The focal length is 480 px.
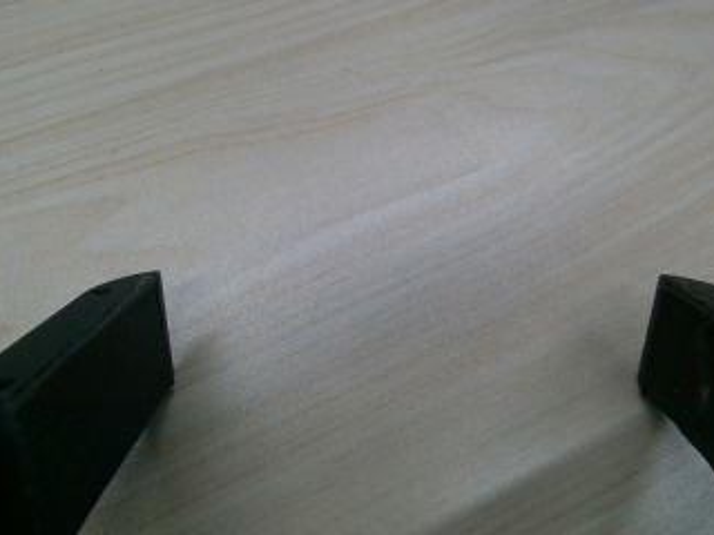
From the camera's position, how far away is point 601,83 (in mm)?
140

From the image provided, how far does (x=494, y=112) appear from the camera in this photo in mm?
135

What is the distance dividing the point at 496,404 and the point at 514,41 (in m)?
0.11

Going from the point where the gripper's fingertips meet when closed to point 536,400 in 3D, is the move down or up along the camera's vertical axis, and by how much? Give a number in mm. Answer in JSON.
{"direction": "down", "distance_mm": 21}

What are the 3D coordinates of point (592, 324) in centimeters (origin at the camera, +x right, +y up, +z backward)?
(5.3, -1.3, -10.8)

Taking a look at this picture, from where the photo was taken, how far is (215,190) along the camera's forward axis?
0.12m

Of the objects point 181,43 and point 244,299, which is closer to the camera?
point 244,299

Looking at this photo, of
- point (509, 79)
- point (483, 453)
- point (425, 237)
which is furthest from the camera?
point (509, 79)

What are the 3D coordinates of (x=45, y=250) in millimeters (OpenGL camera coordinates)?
(-74, 4, -115)

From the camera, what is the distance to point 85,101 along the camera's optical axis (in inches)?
5.32

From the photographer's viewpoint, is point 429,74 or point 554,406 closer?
point 554,406

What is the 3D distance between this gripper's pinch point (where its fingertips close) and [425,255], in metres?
0.01

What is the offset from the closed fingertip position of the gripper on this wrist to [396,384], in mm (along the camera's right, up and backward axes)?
(-3, -18, 10)

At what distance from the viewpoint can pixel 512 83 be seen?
0.14 m

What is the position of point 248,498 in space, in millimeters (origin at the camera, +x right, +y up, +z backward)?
(-21, -44, -92)

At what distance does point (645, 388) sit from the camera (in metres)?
0.09

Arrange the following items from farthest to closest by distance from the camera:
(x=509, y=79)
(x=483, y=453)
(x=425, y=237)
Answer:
1. (x=509, y=79)
2. (x=425, y=237)
3. (x=483, y=453)

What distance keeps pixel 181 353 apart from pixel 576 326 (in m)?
0.09

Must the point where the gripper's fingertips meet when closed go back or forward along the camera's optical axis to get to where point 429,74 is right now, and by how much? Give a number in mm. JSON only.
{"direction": "forward", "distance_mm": 28}

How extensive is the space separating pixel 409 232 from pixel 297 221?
0.090 feet

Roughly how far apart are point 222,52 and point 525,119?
0.09 meters

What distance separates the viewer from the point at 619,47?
147mm

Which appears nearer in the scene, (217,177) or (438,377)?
(438,377)

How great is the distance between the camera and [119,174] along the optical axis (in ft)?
0.41

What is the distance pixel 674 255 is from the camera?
11.6cm

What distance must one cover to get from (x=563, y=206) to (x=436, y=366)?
5.4cm
